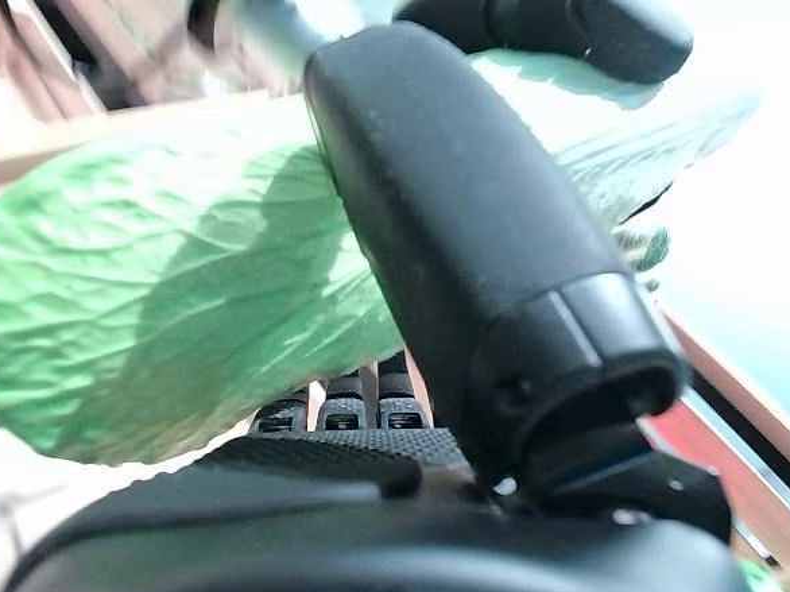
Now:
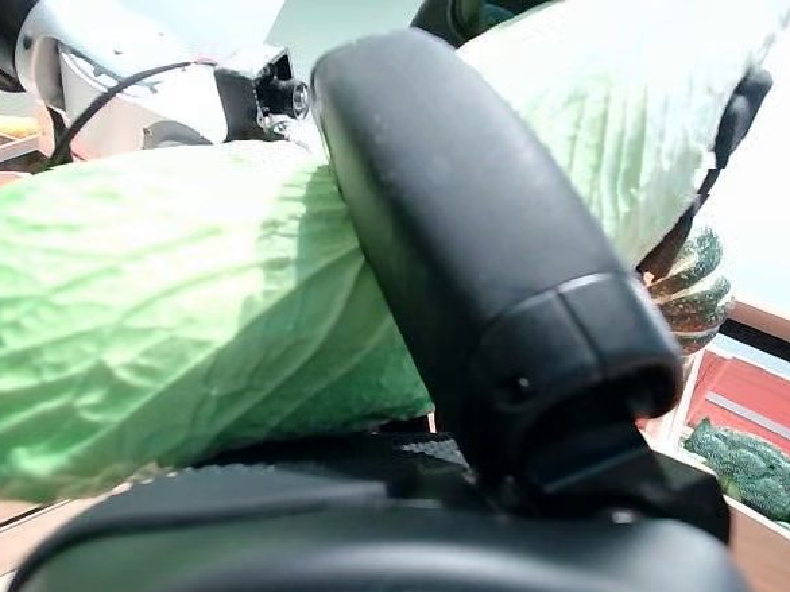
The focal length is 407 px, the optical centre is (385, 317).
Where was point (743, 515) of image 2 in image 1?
hidden
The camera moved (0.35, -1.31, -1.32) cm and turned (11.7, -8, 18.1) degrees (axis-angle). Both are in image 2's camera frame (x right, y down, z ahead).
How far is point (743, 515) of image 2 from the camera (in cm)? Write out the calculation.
Match in image 1: hidden, so can't triangulate
Estimated depth ≈ 15.3 cm
